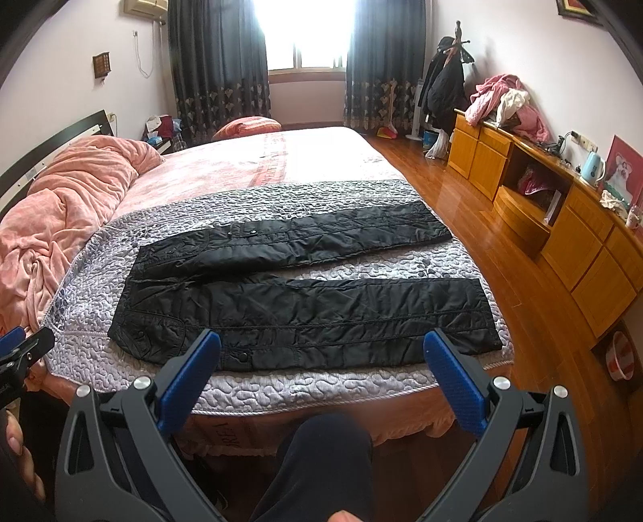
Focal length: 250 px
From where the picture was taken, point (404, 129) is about 3.05 meters away.
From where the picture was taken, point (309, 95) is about 2.70 meters away.
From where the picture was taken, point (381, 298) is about 0.52 meters away.
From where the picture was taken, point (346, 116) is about 2.90 meters away.
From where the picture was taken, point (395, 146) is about 2.70 meters away.
